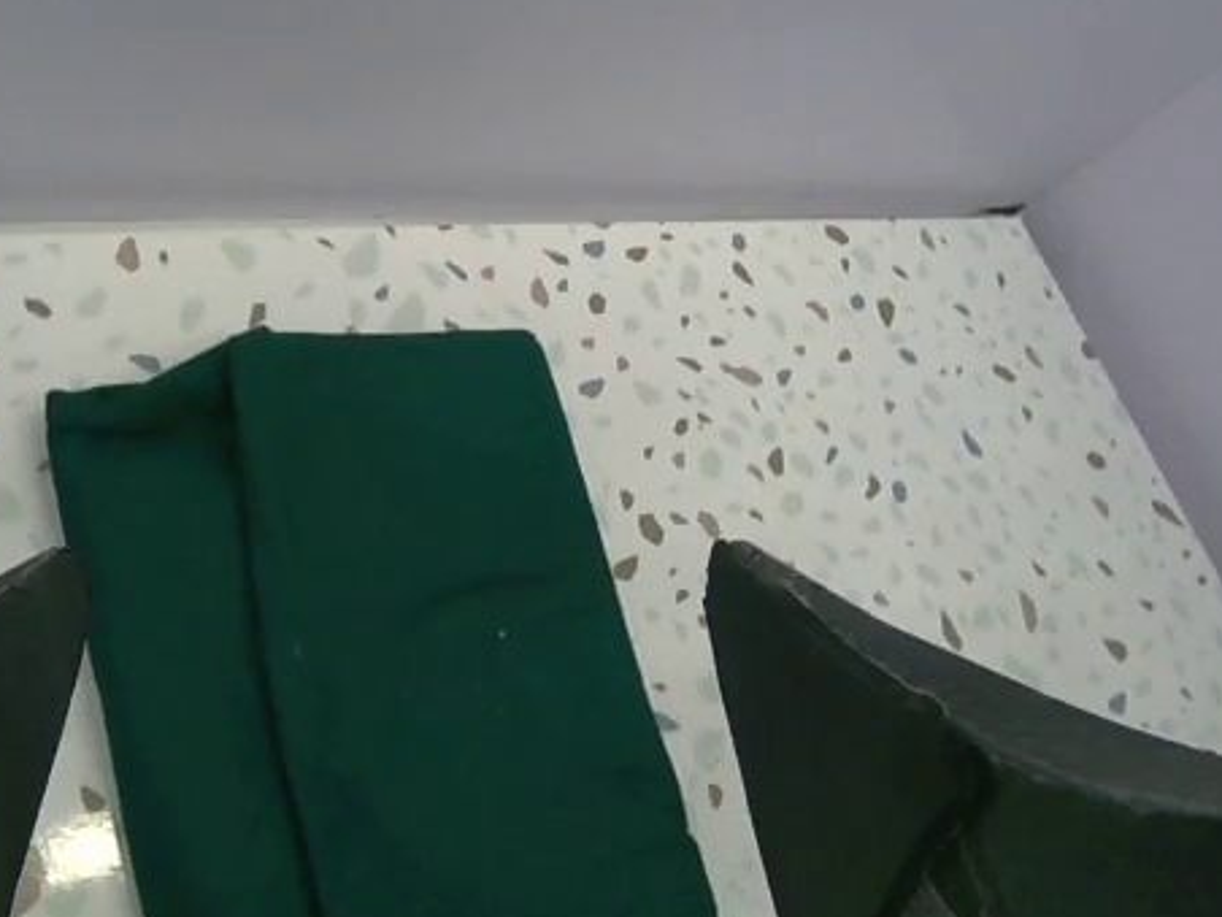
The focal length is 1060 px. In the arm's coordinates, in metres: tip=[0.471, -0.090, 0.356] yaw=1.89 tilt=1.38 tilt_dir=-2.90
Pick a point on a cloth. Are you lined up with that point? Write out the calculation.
Cloth: at (404, 812)
Where the gripper would land if it went straight down: (124, 834)
Offset right in the picture: about 0.112 m
Offset up in the picture: about 0.014 m
Picture right, in the arm's axes = (cos(yaw), sin(yaw)) = (cos(1.89), sin(1.89)) = (-0.314, 0.949)
Picture up, in the arm's axes = (-sin(yaw), cos(yaw)) = (-0.949, -0.314)
Move = offset right * picture right + offset up * picture up = 0.112 * (-0.314, 0.949) + 0.014 * (-0.949, -0.314) = (-0.048, 0.102) m
New position = tip + move = (0.471, -0.090) + (-0.048, 0.102) = (0.423, 0.012) m
Length of the move = sqrt((-0.048)^2 + 0.102^2) = 0.113 m
Lined up (within 0.02 m)? 0.113 >= 0.02, so no
